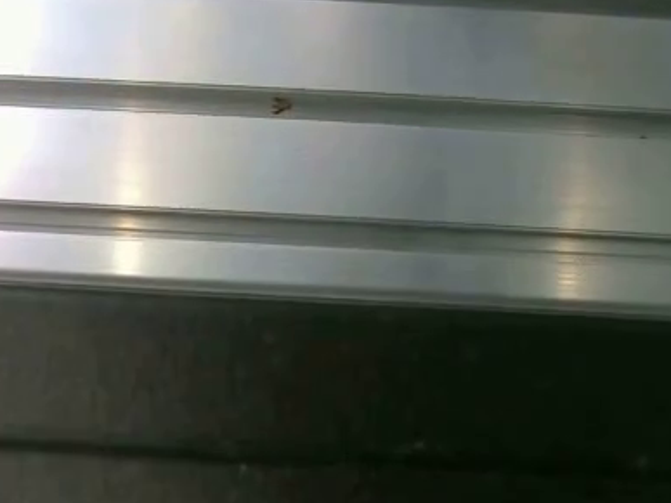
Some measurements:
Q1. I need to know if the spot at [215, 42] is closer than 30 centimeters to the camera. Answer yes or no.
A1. yes

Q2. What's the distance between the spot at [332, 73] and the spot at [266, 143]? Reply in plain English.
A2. It's about 3.1 centimeters.

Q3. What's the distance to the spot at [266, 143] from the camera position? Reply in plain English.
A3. 22.0 centimeters or so.

